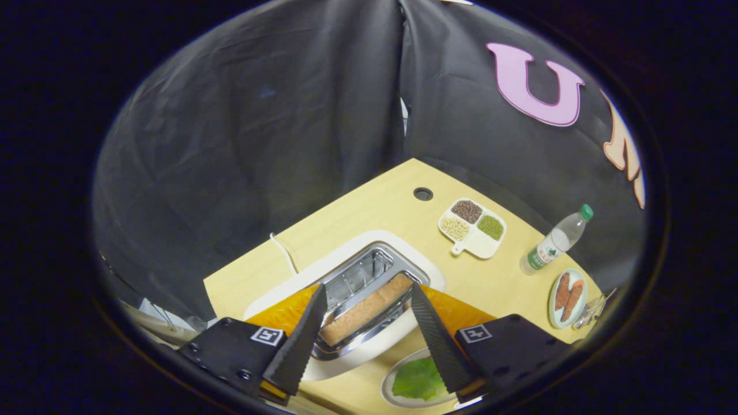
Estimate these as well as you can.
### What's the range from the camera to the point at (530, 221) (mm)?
481 mm

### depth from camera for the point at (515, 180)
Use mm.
460 mm

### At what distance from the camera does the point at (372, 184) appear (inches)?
20.8 in

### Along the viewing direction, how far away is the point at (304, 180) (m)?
0.601 m

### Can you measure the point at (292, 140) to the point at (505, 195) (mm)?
704 mm

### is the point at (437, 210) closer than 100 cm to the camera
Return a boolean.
True

